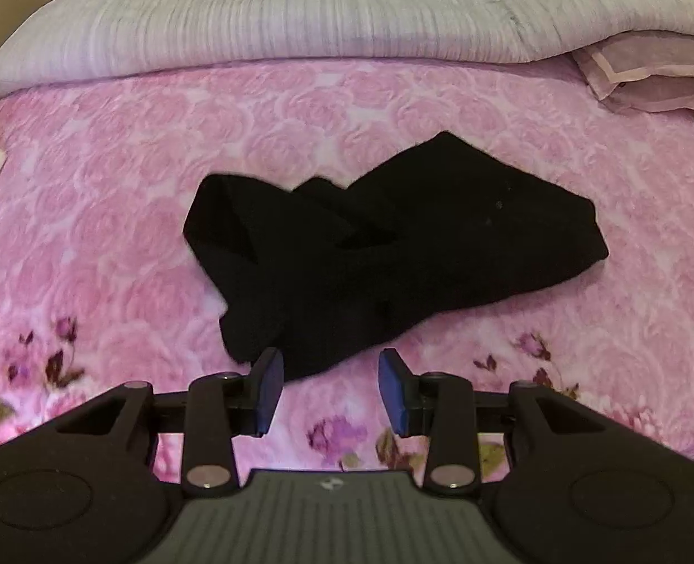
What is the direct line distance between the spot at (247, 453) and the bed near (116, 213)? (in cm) about 41.2 cm
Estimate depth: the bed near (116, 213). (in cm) about 56.7 cm
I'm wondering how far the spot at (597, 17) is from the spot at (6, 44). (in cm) about 147.5 cm
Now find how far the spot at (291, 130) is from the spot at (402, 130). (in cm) about 18.9 cm
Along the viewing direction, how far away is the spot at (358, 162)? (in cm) about 63.5 cm
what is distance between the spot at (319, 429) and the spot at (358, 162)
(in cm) about 40.7 cm
